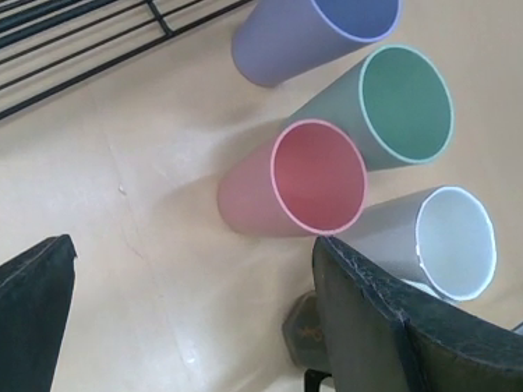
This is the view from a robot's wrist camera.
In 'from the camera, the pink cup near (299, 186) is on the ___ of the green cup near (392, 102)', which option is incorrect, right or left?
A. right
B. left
A. right
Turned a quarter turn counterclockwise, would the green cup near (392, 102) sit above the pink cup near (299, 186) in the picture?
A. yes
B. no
A. yes
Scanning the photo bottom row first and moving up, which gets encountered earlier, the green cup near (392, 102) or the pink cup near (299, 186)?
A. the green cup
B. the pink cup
B. the pink cup
